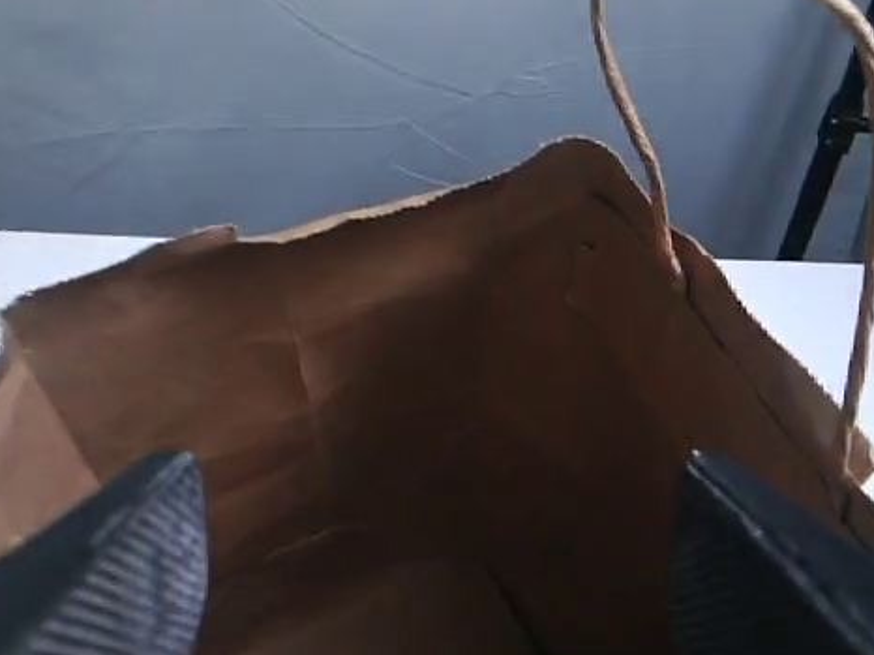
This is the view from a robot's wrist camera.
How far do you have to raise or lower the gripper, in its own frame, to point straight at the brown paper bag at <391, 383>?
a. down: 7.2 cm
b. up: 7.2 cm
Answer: a
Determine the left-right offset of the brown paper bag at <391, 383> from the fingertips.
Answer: left: 1.2 cm
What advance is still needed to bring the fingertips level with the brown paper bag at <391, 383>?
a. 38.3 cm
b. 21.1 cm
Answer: b
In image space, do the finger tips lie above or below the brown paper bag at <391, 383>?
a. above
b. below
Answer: b
